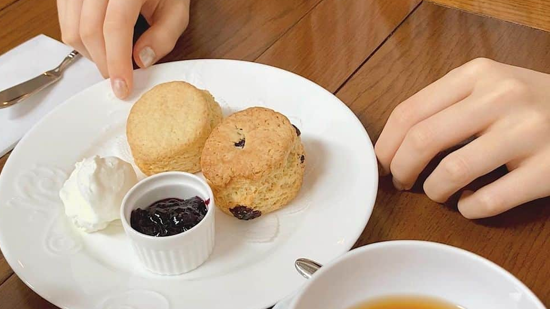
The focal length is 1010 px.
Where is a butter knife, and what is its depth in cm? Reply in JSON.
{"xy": [30, 85], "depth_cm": 67.1}
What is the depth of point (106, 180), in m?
0.564
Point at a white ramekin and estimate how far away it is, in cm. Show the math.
Position in the image: (180, 243)
Edges: (161, 173), (180, 273)
Span in pixels = √((180 - 161)² + (273 - 173)²) = 102 px
Physical span ≈ 5.5 cm
Distance = focal length · physical span / span in pixels = 1010 · 5.5 / 102 = 54.5 cm
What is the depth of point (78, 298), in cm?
52.3
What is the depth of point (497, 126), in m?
0.548
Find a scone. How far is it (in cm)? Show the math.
Position in the image: (254, 163)
Edges: (237, 217), (269, 109)
Span in pixels = √((269 - 237)² + (217 - 109)²) = 113 px
Physical span ≈ 6.4 cm
Distance = focal length · physical span / span in pixels = 1010 · 6.4 / 113 = 57.2 cm
